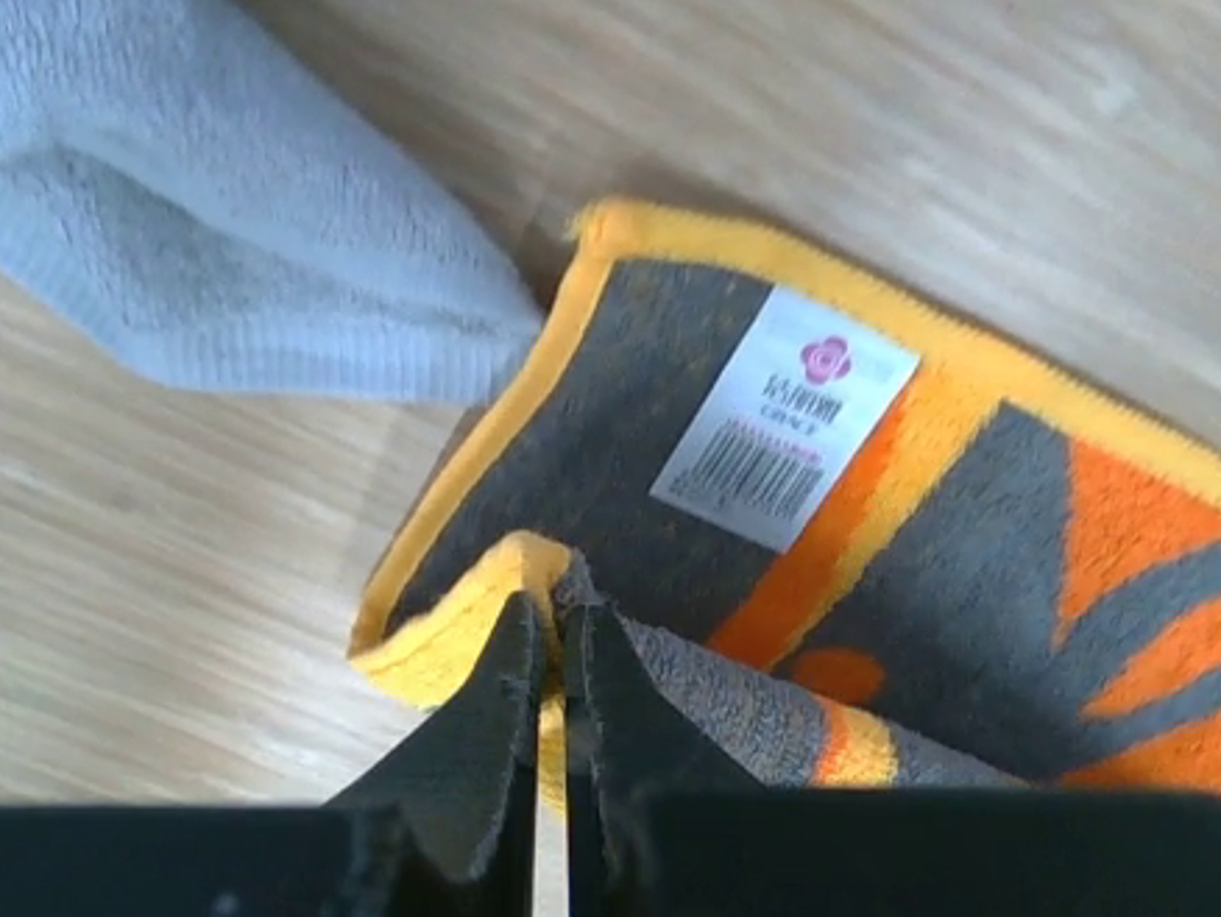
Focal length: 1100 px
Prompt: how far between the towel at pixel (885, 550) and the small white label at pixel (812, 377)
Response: 4.1 centimetres

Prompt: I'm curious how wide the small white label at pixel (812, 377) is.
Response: 3.0 centimetres

